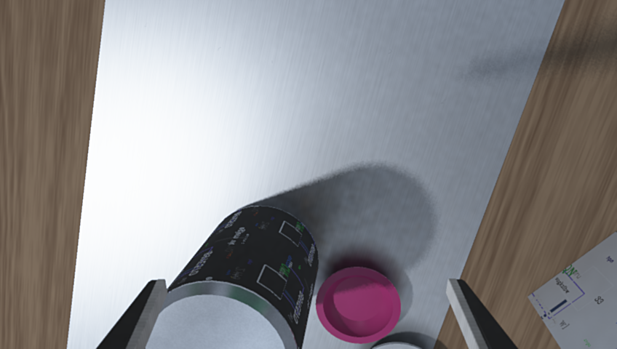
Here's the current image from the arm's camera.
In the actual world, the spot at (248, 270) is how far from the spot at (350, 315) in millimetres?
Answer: 124
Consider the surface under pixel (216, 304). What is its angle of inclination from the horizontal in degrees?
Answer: 0
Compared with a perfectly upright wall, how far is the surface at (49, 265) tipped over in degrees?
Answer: 90
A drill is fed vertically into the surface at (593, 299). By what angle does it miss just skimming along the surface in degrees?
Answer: 0
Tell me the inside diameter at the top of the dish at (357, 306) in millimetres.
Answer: 45
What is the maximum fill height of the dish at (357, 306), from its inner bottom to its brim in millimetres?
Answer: 9
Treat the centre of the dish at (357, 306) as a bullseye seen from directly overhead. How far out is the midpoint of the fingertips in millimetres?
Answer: 97
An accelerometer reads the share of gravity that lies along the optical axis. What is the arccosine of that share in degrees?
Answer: 17
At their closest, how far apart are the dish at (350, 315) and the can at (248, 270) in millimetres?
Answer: 4
